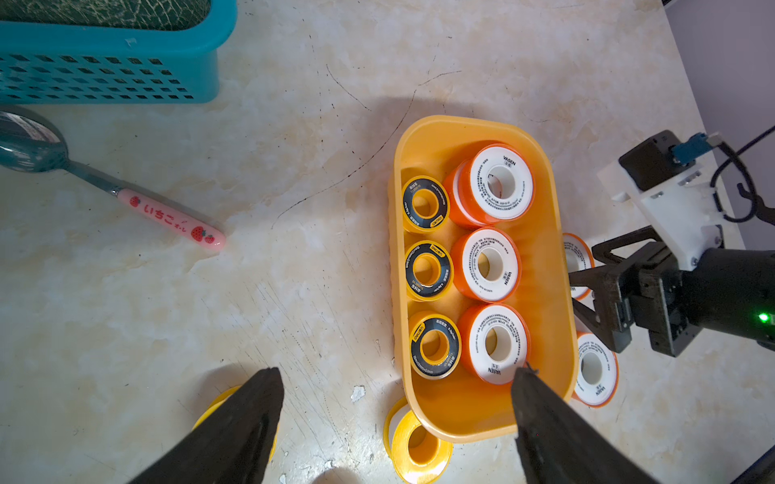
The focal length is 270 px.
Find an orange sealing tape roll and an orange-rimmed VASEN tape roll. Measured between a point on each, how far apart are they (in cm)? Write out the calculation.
Orange sealing tape roll: pixel (485, 256), depth ~ 29.1 cm
Orange-rimmed VASEN tape roll: pixel (493, 330), depth ~ 27.6 cm
Offset across the image ~ 6.9 cm
Depth offset = 29.1 - 27.6 = 1.5 cm
Total distance = sqrt(offset across the image**2 + depth offset**2) = sqrt(6.9**2 + 1.5**2) = 7.1 cm
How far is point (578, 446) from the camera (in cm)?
6.3
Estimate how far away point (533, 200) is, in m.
0.265
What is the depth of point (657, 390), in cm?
33.9
